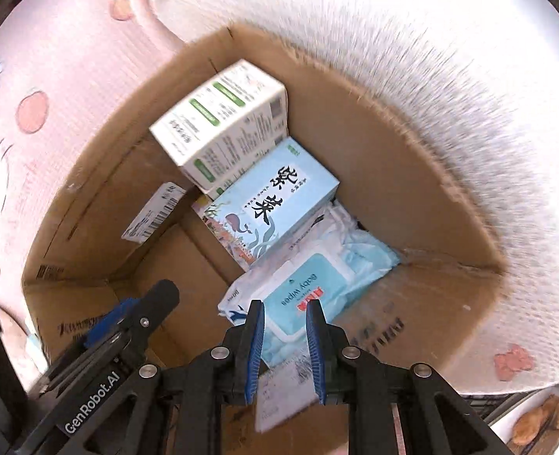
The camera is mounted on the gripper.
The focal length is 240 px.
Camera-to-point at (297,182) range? 220 millimetres
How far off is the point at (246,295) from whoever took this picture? 244 millimetres
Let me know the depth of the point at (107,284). 222 millimetres
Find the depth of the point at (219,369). 70 millimetres
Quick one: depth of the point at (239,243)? 211 millimetres
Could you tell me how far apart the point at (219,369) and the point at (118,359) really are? 61 millimetres
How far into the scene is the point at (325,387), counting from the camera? 69 millimetres
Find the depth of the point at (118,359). 83 millimetres
